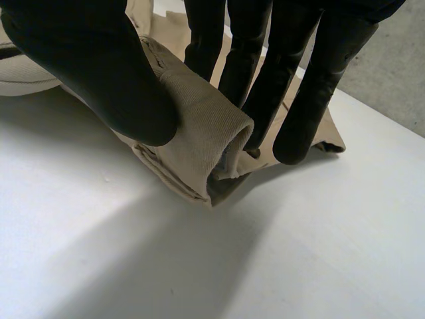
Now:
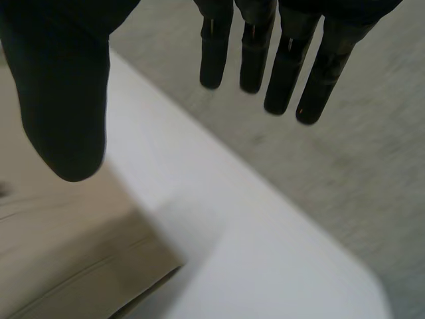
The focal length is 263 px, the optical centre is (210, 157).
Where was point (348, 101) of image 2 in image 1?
out of view
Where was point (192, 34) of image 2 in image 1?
out of view
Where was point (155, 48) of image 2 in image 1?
out of view
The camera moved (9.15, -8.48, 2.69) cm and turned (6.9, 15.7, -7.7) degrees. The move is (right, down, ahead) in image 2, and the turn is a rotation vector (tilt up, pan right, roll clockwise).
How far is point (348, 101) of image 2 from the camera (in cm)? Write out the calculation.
In image 1: out of view, so can't triangulate
Depth by eye ~ 56.5 cm
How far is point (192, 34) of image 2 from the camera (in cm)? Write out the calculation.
In image 1: out of view, so can't triangulate
Depth by eye ~ 66.0 cm
